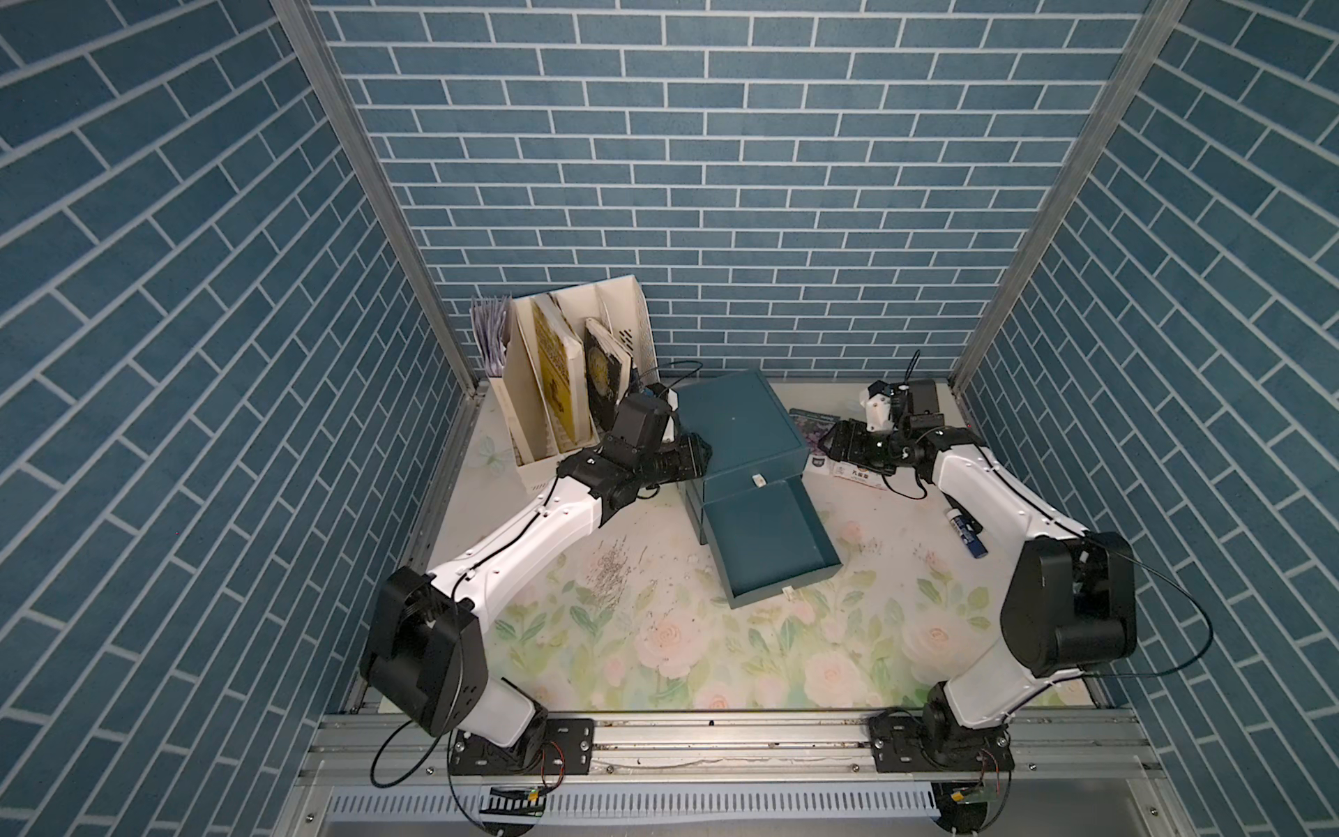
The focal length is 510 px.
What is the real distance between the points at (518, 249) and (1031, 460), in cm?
109.6
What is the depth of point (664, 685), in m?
0.81
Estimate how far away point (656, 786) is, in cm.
73.4
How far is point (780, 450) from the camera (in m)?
0.82
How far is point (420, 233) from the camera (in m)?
0.98
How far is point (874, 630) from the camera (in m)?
0.87
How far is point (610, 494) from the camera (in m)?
0.58
